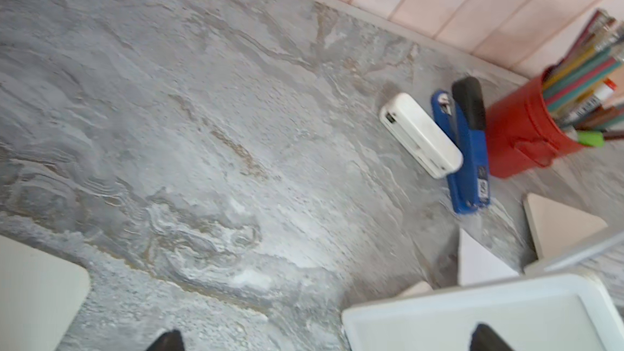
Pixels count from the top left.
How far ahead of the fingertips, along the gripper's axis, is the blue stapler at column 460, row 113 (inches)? Roughly 13.1in.
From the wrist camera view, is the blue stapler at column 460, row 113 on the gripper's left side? No.
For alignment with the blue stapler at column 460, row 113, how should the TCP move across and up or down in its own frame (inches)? 6.2in right / 3.3in down.
